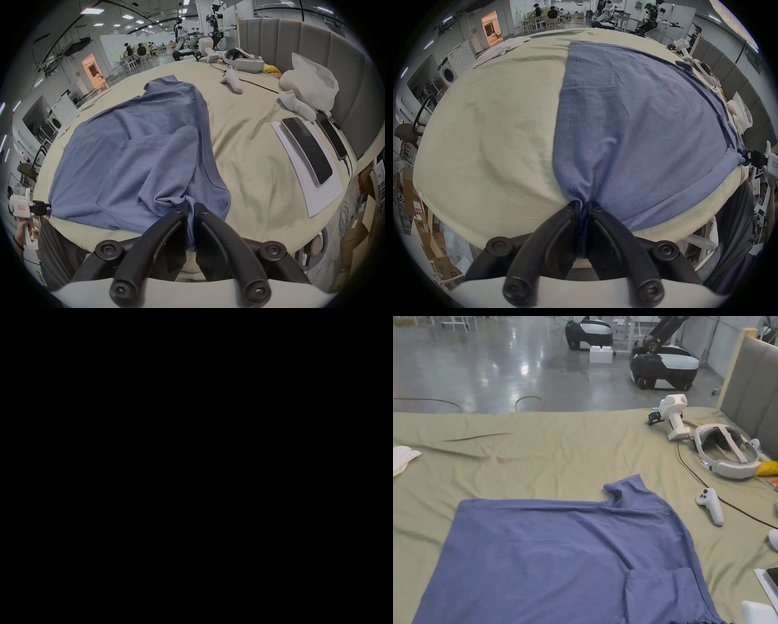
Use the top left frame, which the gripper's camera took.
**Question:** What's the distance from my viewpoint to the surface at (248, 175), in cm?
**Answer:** 15.8

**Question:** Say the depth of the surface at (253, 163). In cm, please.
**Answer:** 16.7

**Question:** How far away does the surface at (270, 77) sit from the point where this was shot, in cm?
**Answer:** 36.1

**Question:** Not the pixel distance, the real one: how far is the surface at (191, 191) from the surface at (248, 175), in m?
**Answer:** 0.089

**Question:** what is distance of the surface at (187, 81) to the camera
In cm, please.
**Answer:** 38.4

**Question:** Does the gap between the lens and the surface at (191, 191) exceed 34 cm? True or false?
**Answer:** false

